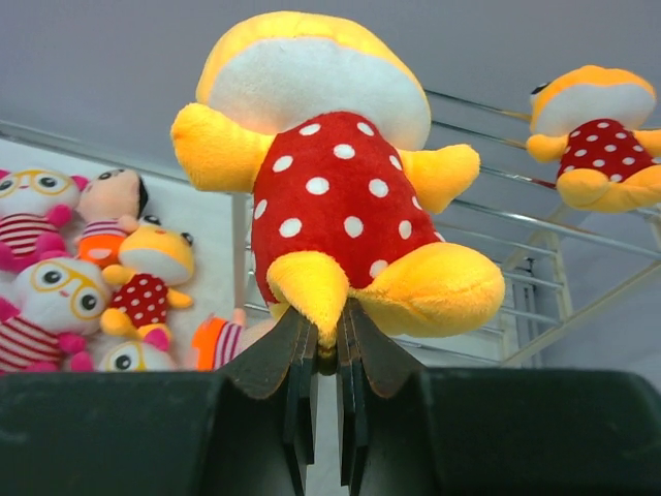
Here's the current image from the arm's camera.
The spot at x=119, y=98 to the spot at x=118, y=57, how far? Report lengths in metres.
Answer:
0.086 m
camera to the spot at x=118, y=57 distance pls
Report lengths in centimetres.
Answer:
It's about 63.3 cm away.
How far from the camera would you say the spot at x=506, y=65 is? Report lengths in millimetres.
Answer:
I'd estimate 527 mm.
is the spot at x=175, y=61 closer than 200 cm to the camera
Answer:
Yes
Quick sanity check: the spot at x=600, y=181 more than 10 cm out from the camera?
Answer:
Yes
